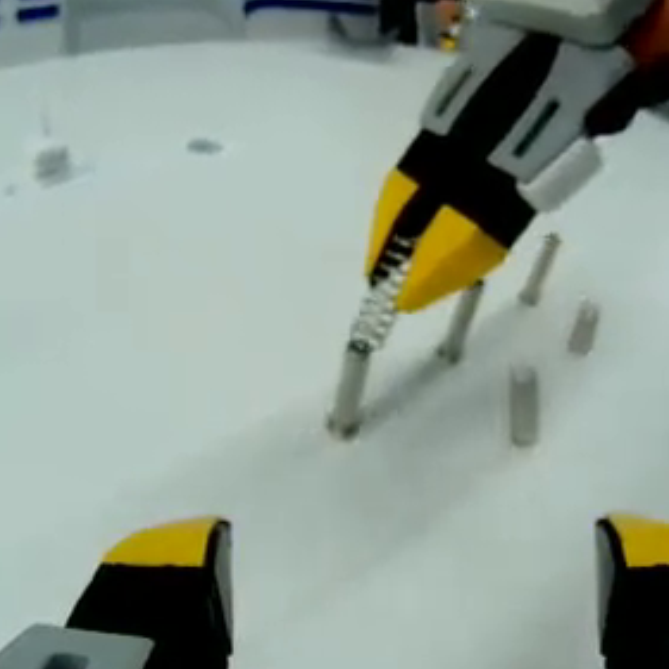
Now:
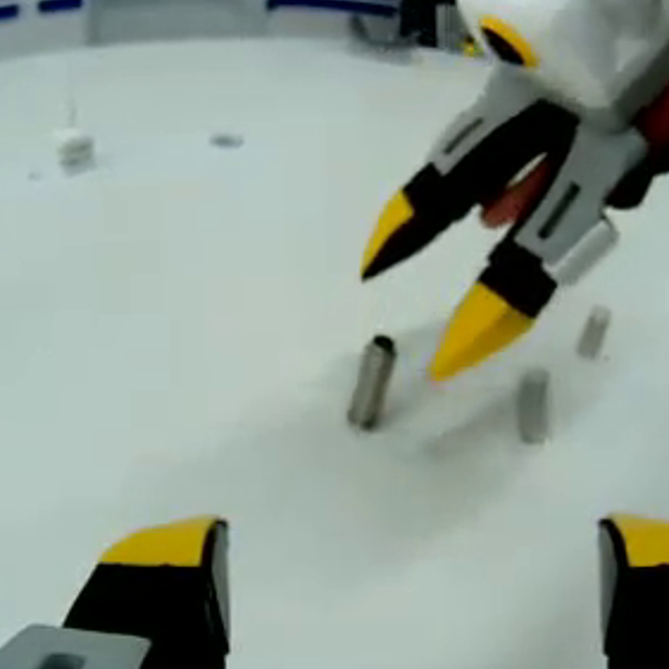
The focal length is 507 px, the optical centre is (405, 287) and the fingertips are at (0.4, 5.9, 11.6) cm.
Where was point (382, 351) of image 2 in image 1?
[358, 356]
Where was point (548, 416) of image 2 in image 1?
[539, 417]
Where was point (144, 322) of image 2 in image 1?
[123, 335]
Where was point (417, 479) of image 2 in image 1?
[405, 486]
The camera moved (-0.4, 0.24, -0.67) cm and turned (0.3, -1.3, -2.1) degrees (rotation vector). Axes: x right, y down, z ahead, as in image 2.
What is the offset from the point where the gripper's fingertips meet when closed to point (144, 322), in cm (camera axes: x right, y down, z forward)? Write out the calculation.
Same point in image 1: (123, 335)
Lens distortion: too large to triangulate
Depth ≈ 27.6 cm
Right of the camera ≈ -15.8 cm
Down from the camera ≈ 2.1 cm
Offset = (right, down, depth) - fingertips = (-15.8, 2.1, 27.6) - (0.4, 5.9, 11.6) = (-16.2, -3.8, 16.0) cm
Between the fingers? no
